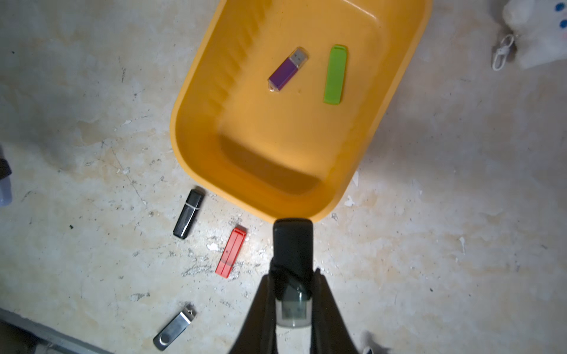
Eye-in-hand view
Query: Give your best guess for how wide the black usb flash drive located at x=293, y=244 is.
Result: I'd say 0.018 meters.
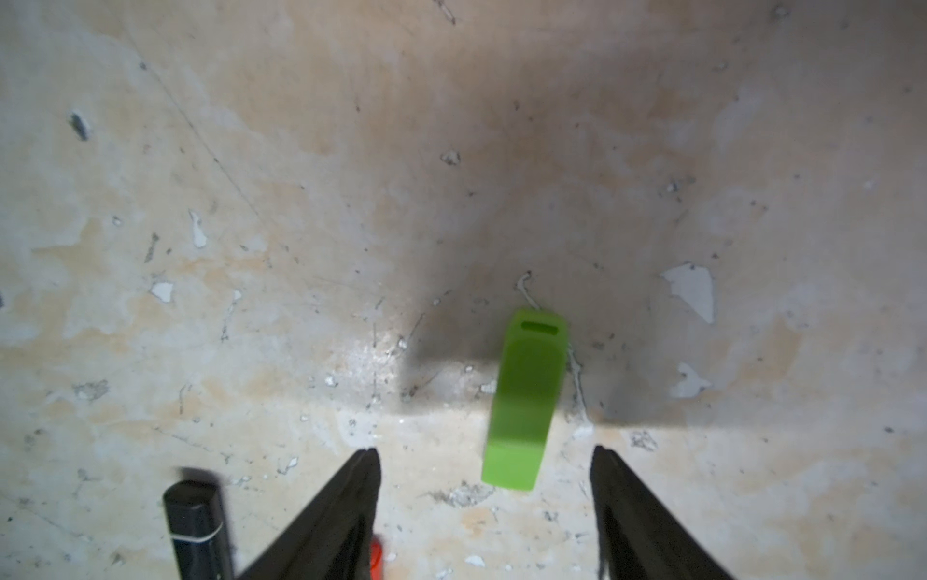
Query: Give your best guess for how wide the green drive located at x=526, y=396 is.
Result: I'd say 0.018 meters.
